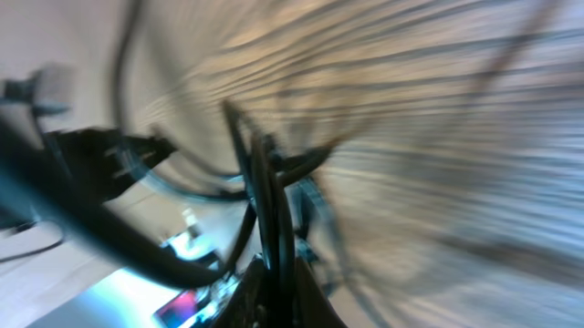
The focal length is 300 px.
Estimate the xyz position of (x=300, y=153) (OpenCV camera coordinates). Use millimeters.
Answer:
(7, -6, 182)

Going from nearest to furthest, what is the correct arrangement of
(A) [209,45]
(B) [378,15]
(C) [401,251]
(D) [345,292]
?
(B) [378,15], (C) [401,251], (A) [209,45], (D) [345,292]

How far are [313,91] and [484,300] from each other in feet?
0.38

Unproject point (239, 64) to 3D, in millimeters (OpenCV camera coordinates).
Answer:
(-31, -62, 187)

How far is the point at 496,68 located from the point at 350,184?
3.53 inches

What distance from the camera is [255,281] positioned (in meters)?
0.07

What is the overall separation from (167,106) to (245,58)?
0.27m

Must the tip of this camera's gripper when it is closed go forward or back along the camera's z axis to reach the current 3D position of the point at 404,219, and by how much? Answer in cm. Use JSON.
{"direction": "forward", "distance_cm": 4.2}

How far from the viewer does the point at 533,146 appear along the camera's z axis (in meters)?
0.08

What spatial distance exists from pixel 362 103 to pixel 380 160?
0.03 m

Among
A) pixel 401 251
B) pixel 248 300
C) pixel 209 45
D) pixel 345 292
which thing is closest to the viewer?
pixel 248 300

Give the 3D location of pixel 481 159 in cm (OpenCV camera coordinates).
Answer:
(6.1, -0.1, 9.4)

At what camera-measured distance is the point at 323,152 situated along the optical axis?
0.16m

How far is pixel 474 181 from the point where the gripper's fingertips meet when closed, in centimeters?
6.9

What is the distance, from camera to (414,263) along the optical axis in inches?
5.80

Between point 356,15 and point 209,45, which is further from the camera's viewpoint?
point 209,45

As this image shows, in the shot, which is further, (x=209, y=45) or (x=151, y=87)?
(x=151, y=87)

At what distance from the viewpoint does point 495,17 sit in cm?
7.3

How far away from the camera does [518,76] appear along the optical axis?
75 millimetres

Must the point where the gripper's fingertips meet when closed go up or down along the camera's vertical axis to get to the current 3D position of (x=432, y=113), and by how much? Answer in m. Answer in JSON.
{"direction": "up", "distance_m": 0.051}

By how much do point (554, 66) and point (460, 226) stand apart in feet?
0.21

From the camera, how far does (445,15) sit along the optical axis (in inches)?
3.22

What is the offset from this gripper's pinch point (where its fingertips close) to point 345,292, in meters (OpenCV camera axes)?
(0.044, 0.068, 0.138)

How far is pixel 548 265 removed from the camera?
0.09 m

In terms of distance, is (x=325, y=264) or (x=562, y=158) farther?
(x=325, y=264)

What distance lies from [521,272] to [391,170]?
0.06 m

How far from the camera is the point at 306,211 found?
217 mm
